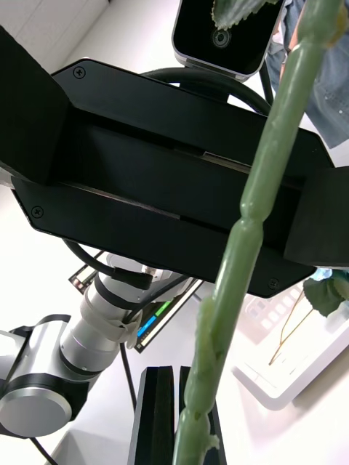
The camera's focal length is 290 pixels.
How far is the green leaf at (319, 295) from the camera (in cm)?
51.0
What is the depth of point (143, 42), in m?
2.214
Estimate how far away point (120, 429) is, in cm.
237.9
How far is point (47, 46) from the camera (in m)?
2.132
